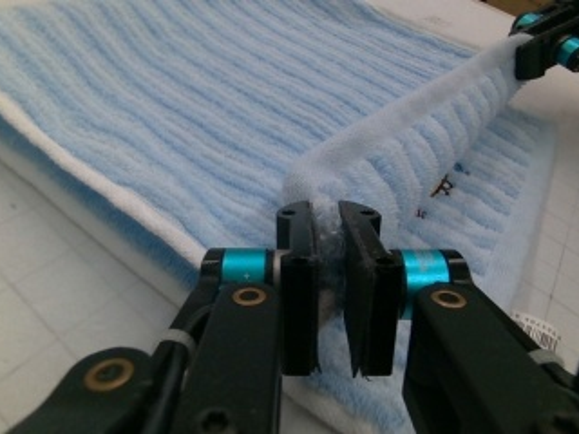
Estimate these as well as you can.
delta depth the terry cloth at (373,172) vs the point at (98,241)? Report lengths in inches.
0.8 inches
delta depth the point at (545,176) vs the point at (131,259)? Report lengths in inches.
4.1 inches
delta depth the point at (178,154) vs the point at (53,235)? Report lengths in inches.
1.5 inches
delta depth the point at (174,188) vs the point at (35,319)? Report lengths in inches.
1.7 inches
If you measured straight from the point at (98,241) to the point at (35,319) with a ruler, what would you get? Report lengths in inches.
1.2 inches
